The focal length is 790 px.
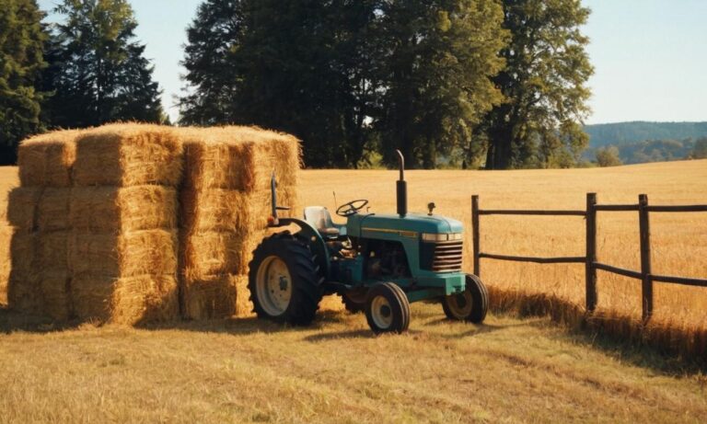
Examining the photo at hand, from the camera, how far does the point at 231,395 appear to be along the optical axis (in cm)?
575

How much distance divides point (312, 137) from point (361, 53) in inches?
212

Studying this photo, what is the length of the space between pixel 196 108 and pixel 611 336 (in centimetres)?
4437

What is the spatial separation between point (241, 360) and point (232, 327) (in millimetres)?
1876

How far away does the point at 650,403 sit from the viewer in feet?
19.0

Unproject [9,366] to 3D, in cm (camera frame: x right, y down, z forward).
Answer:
(-293, 132, 674)

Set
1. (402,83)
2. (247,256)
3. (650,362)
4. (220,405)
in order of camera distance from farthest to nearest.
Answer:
(402,83) → (247,256) → (650,362) → (220,405)

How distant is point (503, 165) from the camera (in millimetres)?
53250

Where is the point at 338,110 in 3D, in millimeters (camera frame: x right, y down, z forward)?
(-866, -5775, 45094)

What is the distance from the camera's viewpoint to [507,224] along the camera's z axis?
727 inches

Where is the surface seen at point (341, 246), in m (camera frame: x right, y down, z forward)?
(-0.15, 0.41, 9.45)

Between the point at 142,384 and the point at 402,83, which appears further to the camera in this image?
the point at 402,83

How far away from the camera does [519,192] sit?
27938 millimetres

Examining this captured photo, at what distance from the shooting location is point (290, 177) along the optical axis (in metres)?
10.5

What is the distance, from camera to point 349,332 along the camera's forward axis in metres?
8.48

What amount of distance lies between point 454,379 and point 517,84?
4713cm

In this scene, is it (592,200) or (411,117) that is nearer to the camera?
(592,200)

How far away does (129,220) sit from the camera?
9102 mm

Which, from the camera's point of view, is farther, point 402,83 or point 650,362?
point 402,83

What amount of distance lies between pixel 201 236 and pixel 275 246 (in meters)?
1.00

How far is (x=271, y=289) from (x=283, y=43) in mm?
36118

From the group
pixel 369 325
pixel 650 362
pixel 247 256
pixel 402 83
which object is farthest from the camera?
pixel 402 83

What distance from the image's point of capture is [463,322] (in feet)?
29.0
